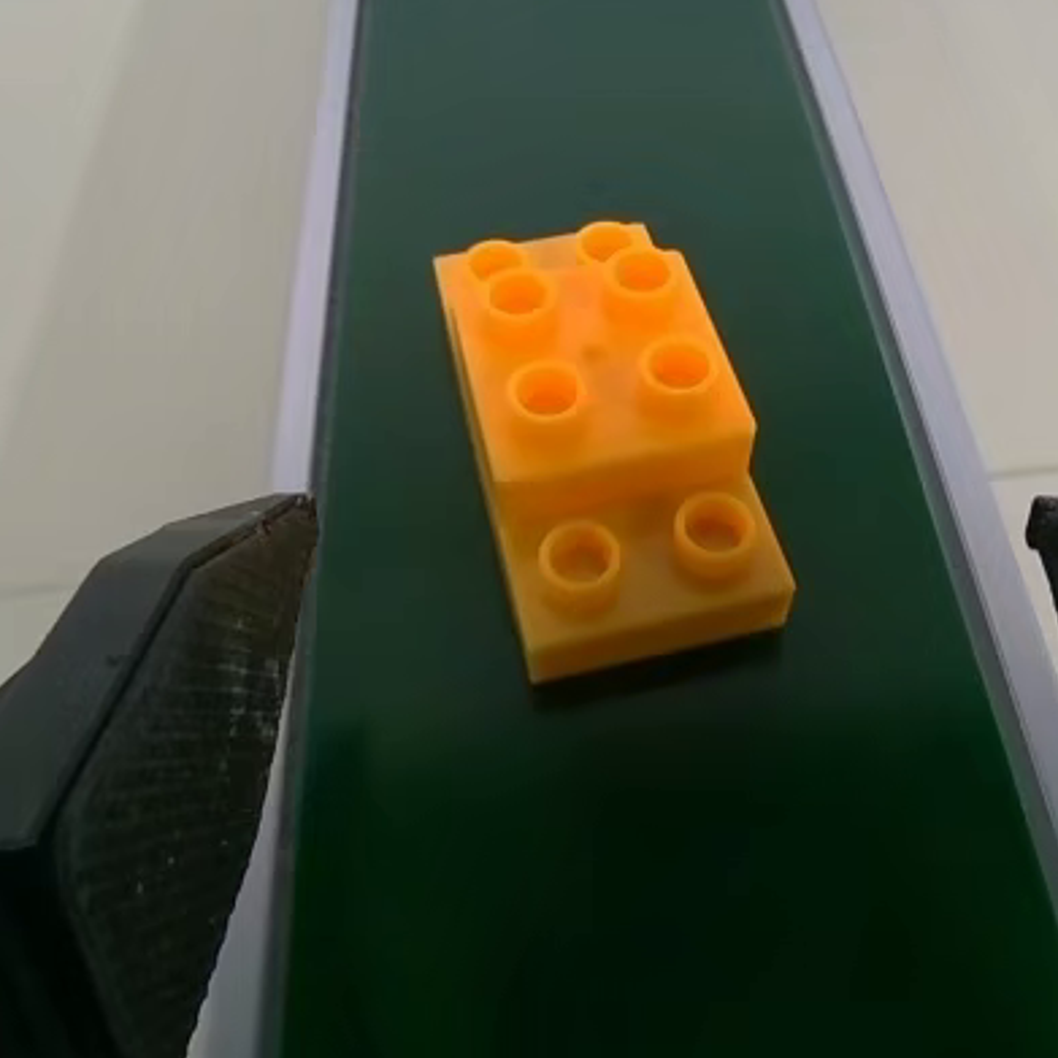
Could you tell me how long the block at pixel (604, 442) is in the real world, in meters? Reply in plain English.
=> Measured end to end, the block at pixel (604, 442) is approximately 0.052 meters.
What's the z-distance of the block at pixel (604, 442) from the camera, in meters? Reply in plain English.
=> The distance from the camera to the block at pixel (604, 442) is 0.113 meters.
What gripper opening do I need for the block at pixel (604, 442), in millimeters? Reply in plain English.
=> The breadth of the block at pixel (604, 442) is about 29 millimeters.
